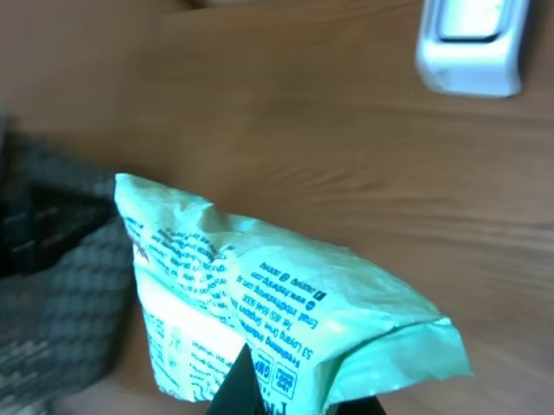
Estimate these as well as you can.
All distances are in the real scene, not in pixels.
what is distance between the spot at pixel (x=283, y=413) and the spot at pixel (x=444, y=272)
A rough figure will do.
37 cm
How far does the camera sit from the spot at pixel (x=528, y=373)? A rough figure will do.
34 cm
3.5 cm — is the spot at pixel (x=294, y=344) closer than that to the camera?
No
